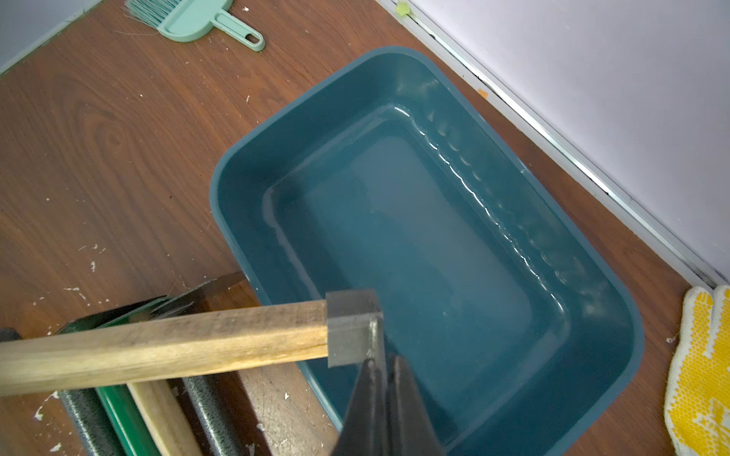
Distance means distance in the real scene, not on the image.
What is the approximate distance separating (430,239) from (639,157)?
0.221 metres

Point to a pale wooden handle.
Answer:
(178, 344)

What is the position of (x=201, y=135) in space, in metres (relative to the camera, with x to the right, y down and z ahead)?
(-0.228, -0.114, 0.330)

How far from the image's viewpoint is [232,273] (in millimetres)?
276

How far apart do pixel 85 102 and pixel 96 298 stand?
9.83 inches

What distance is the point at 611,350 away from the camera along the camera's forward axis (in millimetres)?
212

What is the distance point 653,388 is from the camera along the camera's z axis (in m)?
0.257

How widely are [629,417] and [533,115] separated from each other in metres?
0.317

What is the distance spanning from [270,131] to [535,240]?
27.7cm

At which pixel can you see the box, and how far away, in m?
(220, 189), 0.236 m

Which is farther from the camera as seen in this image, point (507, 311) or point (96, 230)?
point (96, 230)

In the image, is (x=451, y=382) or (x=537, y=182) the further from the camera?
(x=451, y=382)

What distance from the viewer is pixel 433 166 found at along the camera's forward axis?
11.96 inches

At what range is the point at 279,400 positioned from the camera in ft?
0.864

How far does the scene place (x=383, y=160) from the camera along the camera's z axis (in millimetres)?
308

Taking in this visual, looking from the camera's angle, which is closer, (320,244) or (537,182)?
(537,182)

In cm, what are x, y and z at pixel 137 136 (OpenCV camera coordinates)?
(-31.3, -11.3, 33.2)

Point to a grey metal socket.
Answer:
(351, 331)

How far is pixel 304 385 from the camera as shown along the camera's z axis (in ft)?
0.870

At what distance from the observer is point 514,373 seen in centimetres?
25.7
